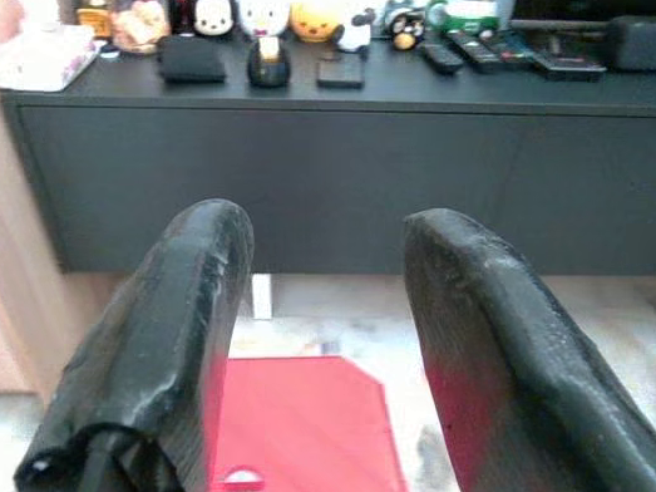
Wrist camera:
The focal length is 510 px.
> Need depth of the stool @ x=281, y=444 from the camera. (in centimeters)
about 44.6 cm
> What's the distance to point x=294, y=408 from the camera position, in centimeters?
about 47.6 cm
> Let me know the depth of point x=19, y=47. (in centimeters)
about 70.8 cm
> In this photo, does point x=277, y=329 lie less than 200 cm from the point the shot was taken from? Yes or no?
yes
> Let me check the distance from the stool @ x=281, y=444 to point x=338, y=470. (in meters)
about 0.054 m
